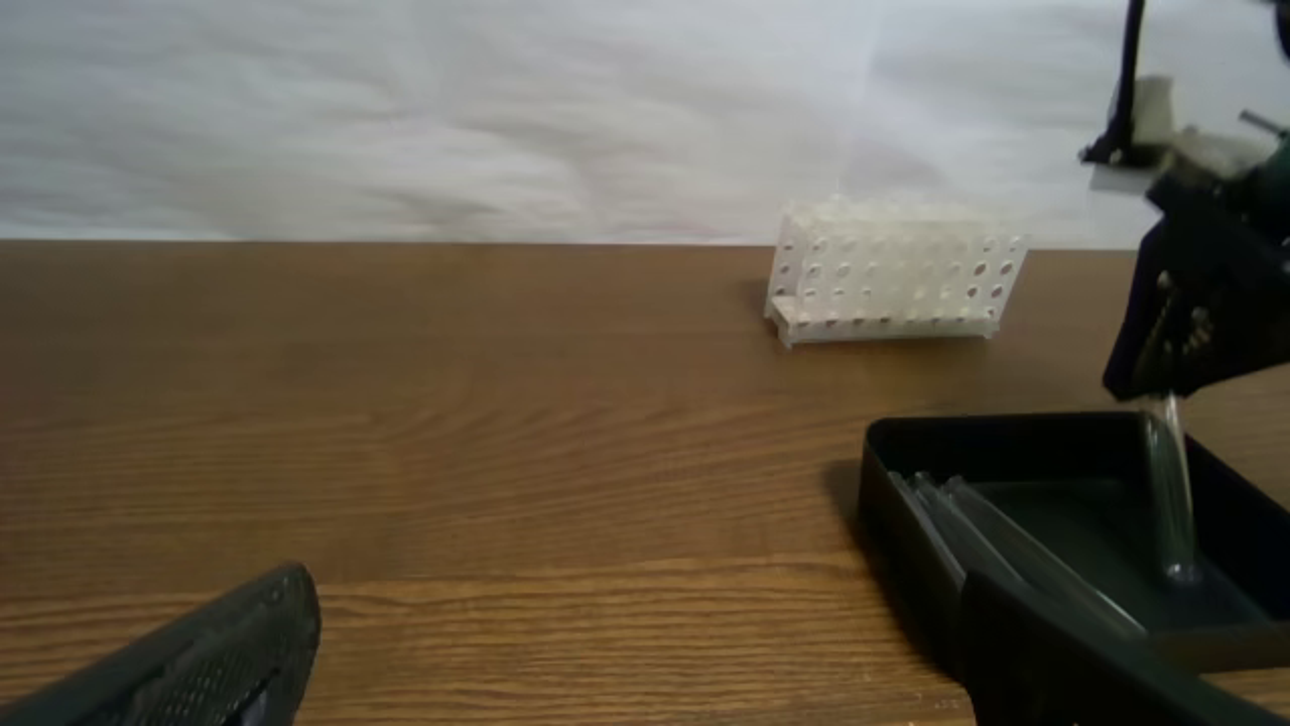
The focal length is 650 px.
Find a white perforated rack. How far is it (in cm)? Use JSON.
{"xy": [893, 271], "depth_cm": 45.8}
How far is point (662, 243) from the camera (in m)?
0.635
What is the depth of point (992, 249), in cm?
45.5
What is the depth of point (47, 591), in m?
0.274
